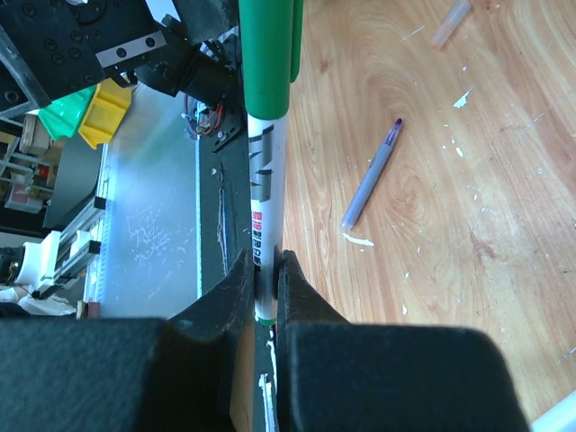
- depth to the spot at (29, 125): 3.535 m.
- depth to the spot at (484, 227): 0.237 m.
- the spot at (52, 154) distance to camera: 3.964 m.
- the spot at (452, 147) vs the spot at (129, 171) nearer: The spot at (452, 147).
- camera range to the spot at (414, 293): 0.260 m.
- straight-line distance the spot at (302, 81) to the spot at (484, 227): 0.269 m.
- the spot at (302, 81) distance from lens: 0.414 m.
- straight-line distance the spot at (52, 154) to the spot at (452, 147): 4.674 m.
